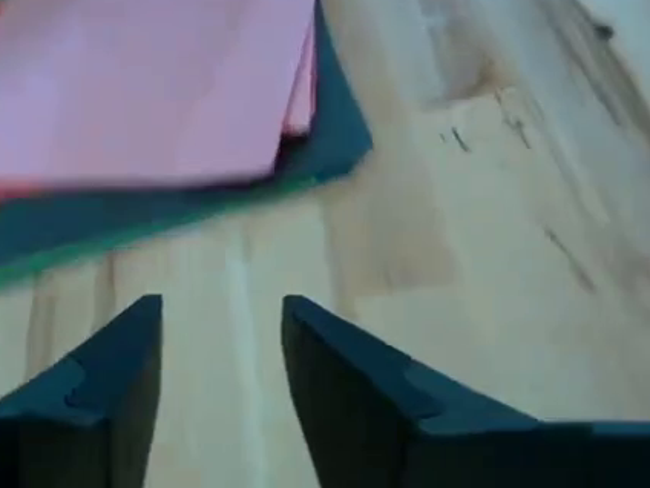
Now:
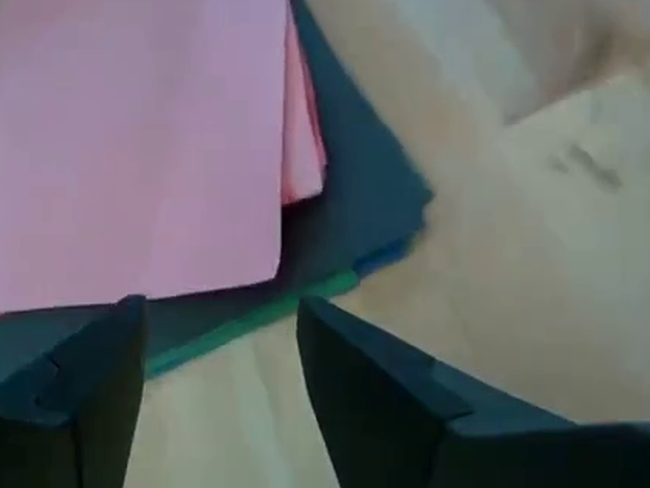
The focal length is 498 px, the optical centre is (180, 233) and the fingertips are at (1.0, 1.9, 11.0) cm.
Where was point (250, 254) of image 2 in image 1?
[250, 156]
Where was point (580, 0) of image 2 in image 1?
[478, 52]
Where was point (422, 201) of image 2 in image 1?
[366, 148]
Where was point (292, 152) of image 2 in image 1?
[294, 104]
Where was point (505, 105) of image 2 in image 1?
[423, 101]
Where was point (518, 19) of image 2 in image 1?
[444, 54]
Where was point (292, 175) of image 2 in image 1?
[291, 118]
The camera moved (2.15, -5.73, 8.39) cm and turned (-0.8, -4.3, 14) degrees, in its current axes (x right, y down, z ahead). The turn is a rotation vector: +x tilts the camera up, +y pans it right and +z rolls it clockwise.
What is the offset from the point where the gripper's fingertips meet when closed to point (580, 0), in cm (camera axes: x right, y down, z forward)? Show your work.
Same point in image 1: (478, 52)
Lens distortion: small
Corrected for the turn = (478, 52) rotated by (0.8, 4.3, -14) degrees = (475, -40)
Disparity in x = 475 − 580 = -105 px
Pixels from centre = 475 − 180 = 295 px
Depth = (focal length × move right − pixels from centre × move ahead) ÷ disparity = (498 × 2.15 − 295 × 8.39) ÷ (-105) = (1070.7 − 2475.05) ÷ (-105) = -1404.35 ÷ (-105) = 13.4 cm
Right of the camera = (x − centre x) × depth ÷ focal length = (580 − 180) × 13.4 ÷ 498 = 10.8 cm
Down from the camera = (y − centre y) × depth ÷ focal length = (0 − 233) × 13.4 ÷ 498 = -6.3 cm
From the fingertips = (right, down, depth) − fingertips = (10.8, -6.3, 13.4) − (1.0, 1.9, 11.0) = (9.8, -8.2, 2.4) cm
Between the fingers? no
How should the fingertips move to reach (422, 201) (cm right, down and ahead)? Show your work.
Same point in image 1: (366, 148)
Lens distortion: small
Corrected for the turn = (366, 148) rotated by (0.8, 4.3, -14) degrees = (382, 90)
Disparity in y = 90 − 201 = -111 px
Pixels from centre = 90 − 233 = -143 px
Depth = (focal length × move down − pixels from centre × move ahead) ÷ disparity = (498 × (-5.73) − (-143) × 8.39) ÷ (-111) = (-2853.54 − (-1199.77)) ÷ (-111) = -1653.77 ÷ (-111) = 14.9 cm
Right of the camera = (x − centre x) × depth ÷ focal length = (422 − 180) × 14.9 ÷ 498 = 7.2 cm
Down from the camera = (y − centre y) × depth ÷ focal length = (201 − 233) × 14.9 ÷ 498 = -1.0 cm
From the fingertips = (right, down, depth) − fingertips = (7.2, -1.0, 14.9) − (1.0, 1.9, 11.0) = (6.2, -2.9, 3.9) cm
Between the fingers? no
